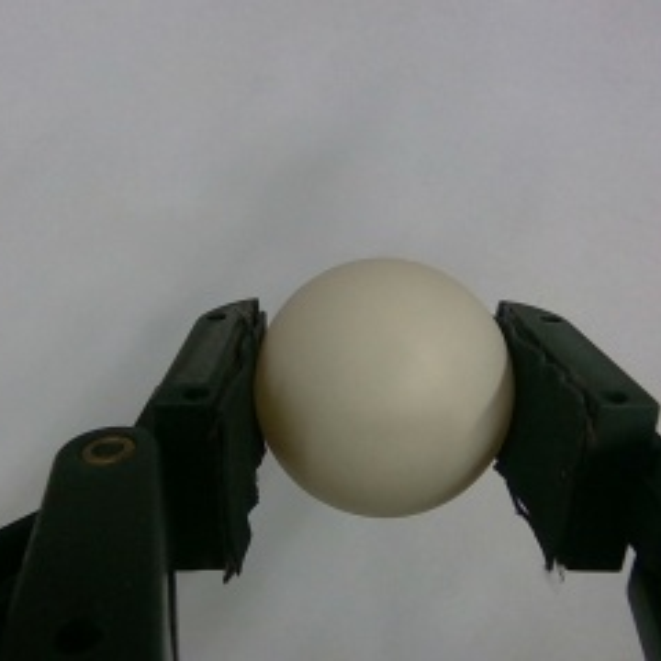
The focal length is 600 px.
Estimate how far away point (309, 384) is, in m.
0.074
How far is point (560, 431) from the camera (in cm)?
6.8
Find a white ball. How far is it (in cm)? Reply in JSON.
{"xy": [384, 373], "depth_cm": 7.2}
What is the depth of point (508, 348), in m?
0.082
